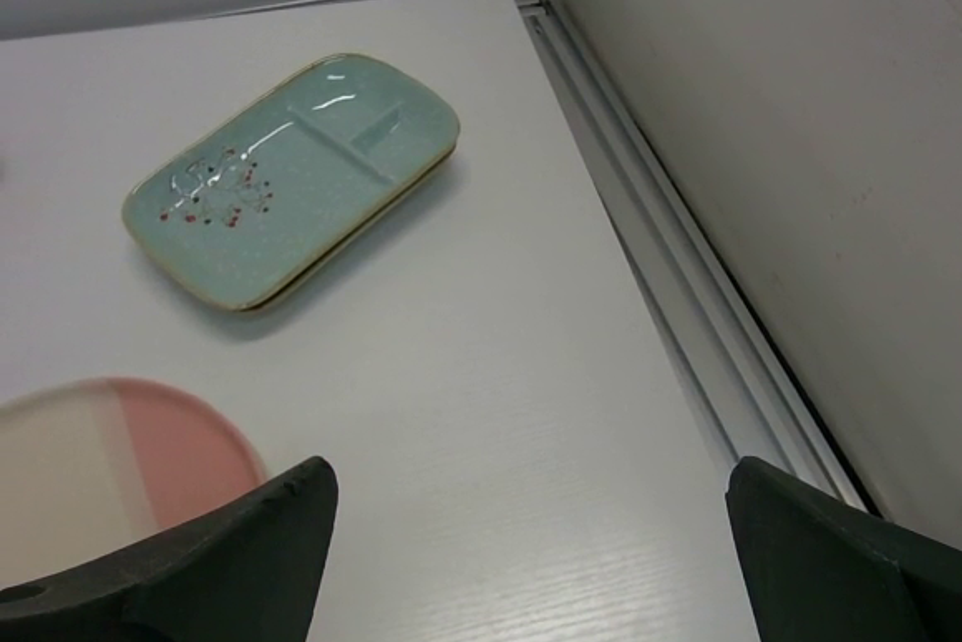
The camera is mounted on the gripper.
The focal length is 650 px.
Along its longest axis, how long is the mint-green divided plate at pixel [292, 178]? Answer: Around 22.0cm
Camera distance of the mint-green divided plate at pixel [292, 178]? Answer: Around 45.2cm
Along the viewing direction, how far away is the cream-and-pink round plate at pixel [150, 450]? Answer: Around 35.8cm
